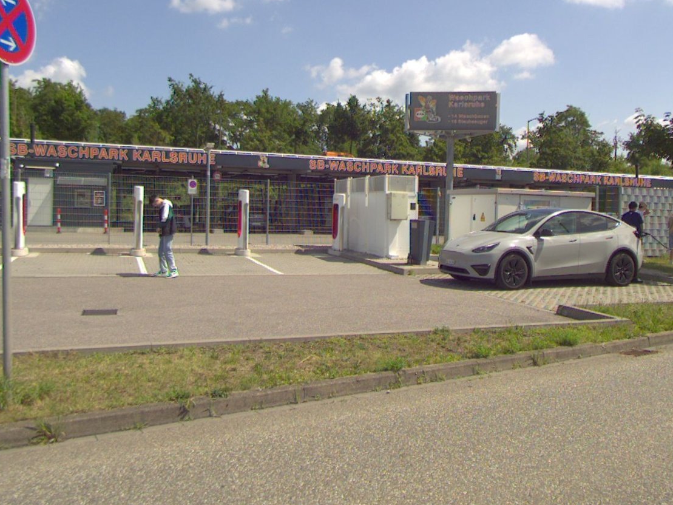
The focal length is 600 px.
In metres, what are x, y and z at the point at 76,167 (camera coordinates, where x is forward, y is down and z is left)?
(27.62, -3.80, 12.18)

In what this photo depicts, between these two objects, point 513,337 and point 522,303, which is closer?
point 513,337

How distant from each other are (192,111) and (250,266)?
52.9m

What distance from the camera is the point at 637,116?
15.7 meters

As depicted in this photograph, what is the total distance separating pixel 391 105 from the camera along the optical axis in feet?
234

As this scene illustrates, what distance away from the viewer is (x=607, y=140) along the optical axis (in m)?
74.0

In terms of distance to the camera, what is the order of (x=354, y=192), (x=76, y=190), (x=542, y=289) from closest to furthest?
(x=542, y=289), (x=354, y=192), (x=76, y=190)

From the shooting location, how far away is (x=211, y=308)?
8.87 meters

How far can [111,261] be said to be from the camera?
551 inches

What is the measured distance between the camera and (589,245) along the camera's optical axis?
42.0ft

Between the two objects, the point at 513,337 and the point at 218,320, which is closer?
the point at 513,337

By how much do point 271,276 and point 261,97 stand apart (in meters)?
67.8

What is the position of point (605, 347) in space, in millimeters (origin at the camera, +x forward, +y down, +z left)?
(7366, 1099, -3257)

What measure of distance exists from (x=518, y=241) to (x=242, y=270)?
5875 millimetres

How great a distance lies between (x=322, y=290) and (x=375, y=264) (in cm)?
461

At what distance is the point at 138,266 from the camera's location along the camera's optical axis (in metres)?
13.1

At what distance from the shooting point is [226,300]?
9577 mm

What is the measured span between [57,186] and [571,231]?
23.4m

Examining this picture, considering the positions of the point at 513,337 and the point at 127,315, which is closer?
the point at 513,337

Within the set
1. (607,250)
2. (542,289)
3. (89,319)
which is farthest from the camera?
(607,250)

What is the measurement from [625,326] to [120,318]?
262 inches

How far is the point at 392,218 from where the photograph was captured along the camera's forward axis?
55.4ft

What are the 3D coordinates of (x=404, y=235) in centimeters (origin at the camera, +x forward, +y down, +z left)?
(1706, -49, -193)
